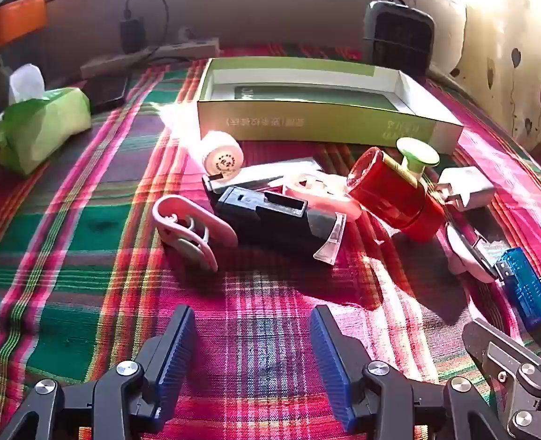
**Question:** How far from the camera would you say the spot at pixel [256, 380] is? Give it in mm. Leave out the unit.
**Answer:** 103

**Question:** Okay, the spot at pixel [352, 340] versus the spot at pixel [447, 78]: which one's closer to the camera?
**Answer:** spot at pixel [352, 340]

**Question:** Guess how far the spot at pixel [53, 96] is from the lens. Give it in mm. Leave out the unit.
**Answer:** 195

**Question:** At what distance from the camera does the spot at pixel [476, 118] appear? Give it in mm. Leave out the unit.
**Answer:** 343

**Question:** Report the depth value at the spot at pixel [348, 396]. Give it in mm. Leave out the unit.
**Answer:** 67

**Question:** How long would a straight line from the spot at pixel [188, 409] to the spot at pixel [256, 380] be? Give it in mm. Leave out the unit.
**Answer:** 30

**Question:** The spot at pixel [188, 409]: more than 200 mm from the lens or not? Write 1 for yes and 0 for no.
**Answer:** 0

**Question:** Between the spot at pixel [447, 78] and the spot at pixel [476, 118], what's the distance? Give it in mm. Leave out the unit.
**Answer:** 169

